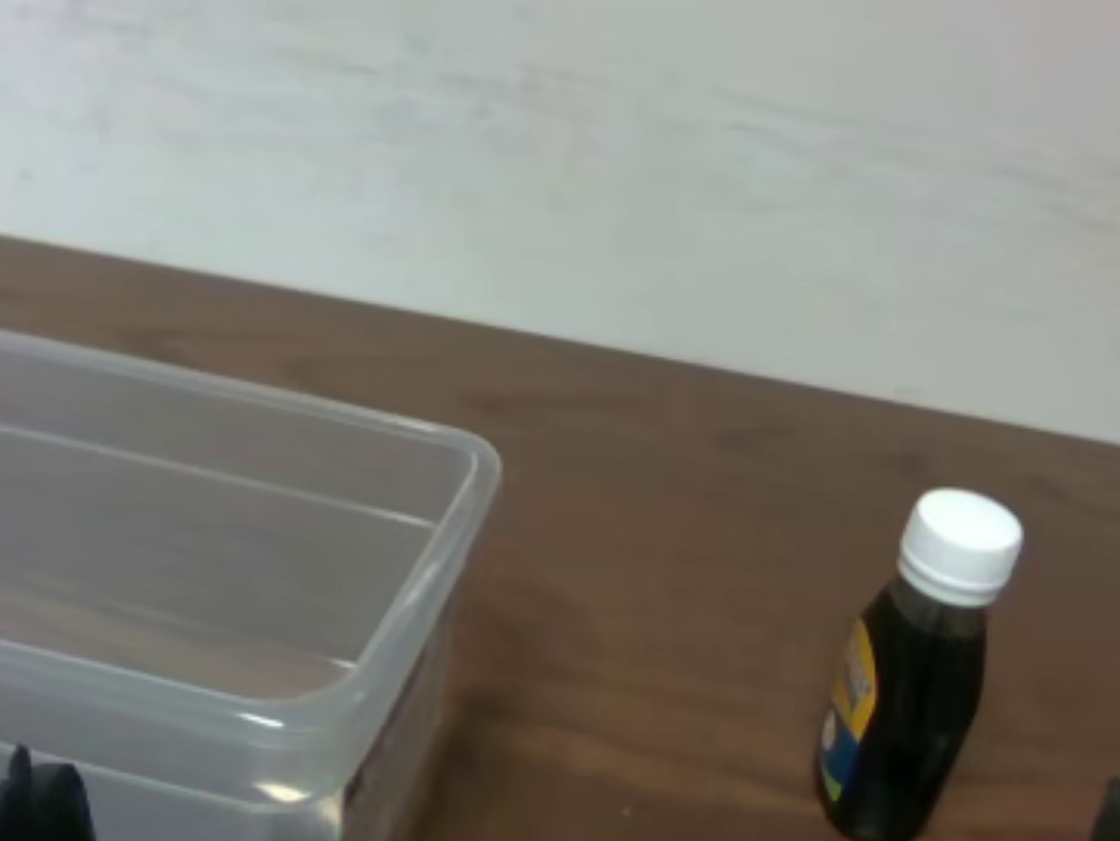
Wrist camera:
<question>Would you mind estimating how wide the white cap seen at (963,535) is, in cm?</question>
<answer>About 2.9 centimetres</answer>
